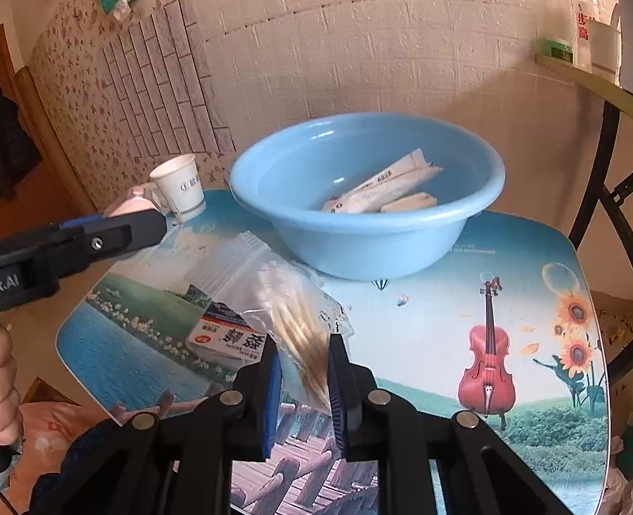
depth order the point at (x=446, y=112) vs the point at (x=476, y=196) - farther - the point at (x=446, y=112)
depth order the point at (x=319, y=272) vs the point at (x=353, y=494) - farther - the point at (x=319, y=272)
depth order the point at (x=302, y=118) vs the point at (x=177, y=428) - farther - the point at (x=302, y=118)
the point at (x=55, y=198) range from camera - 143.2 cm
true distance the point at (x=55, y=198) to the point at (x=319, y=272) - 224.0 cm
